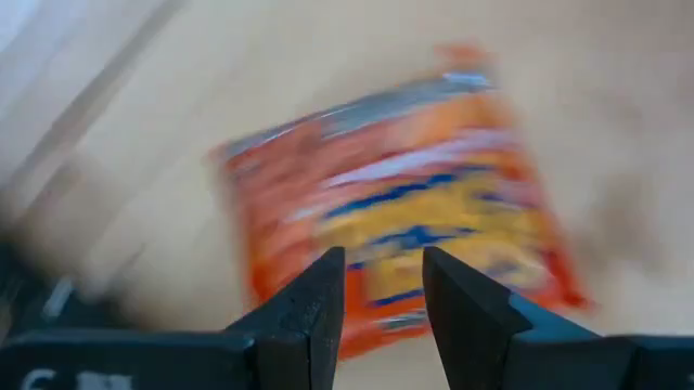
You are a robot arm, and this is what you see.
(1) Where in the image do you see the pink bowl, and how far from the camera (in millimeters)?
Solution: not in the image
(2) Give a pixel on a red noodle packet, and its distance along the optical axis in millimeters.
Solution: (396,249), 137 millimetres
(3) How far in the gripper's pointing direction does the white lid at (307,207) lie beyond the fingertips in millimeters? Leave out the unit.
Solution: not in view
